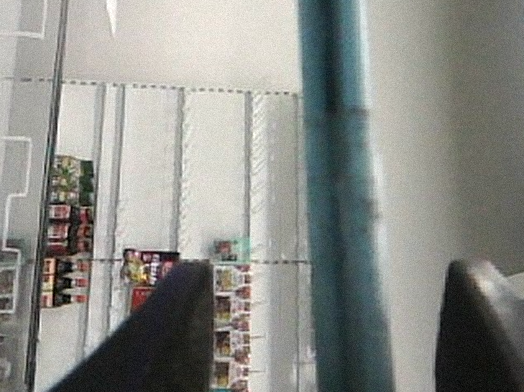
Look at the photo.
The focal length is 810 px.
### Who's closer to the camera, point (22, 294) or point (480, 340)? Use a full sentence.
Comparing point (22, 294) with point (480, 340), the nearer to the camera is point (480, 340).

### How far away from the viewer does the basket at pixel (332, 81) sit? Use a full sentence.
The basket at pixel (332, 81) appears at a camera distance of 10.6 cm.

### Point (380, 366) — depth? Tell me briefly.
The image puts point (380, 366) at a depth of 9.9 cm.

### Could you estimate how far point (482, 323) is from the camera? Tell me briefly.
Point (482, 323) is at a depth of 10.0 cm.

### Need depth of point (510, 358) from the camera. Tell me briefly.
Point (510, 358) has a depth from the camera of 9.1 cm.

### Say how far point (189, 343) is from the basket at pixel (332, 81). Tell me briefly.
Point (189, 343) and the basket at pixel (332, 81) are 3.7 cm apart.

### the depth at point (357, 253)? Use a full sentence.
Seen from the camera, point (357, 253) lies at a depth of 10.1 cm.

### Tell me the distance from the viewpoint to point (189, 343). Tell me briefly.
The camera sees point (189, 343) at a depth of 9.8 cm.

